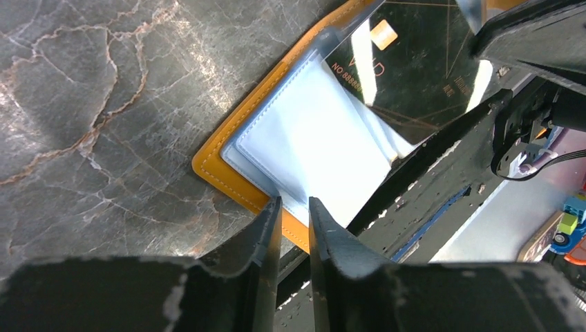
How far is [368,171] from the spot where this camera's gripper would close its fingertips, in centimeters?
4.6

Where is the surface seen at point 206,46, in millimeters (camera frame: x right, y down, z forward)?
(-33, -43, 107)

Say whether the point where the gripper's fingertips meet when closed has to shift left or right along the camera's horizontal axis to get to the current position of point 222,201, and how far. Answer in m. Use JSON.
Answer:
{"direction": "left", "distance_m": 0.032}

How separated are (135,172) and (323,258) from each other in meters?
0.077

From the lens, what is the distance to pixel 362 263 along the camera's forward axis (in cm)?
7.0

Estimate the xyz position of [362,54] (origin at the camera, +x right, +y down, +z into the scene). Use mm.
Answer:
(26, -46, 122)

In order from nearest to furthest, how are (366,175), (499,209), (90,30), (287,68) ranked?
(90,30)
(287,68)
(366,175)
(499,209)

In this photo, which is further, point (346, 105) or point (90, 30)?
point (346, 105)

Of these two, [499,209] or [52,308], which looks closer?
[52,308]

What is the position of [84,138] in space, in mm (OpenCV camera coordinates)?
(-69, -9, 96)

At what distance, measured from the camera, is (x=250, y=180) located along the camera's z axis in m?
0.133

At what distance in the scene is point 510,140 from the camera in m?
0.281

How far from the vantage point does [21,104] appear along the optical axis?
8.5cm

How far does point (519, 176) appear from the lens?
1.156ft

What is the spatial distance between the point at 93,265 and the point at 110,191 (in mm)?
86

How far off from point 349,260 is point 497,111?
26.0 cm

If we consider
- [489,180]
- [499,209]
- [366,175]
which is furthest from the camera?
[499,209]

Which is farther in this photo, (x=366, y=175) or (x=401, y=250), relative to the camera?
(x=401, y=250)

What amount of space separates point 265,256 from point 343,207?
3.73 inches

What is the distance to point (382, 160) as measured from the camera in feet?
0.542

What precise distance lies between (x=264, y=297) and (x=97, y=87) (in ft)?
0.269

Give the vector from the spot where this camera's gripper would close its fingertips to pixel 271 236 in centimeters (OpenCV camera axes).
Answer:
(-0.6, 0.4, -5.3)

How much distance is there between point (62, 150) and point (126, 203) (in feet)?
0.091

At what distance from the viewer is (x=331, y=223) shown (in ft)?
0.346

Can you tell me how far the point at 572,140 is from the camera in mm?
415

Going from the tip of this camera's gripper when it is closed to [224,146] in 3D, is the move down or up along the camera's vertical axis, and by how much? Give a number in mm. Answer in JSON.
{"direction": "up", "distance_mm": 27}

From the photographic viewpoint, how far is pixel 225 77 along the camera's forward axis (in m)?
0.115
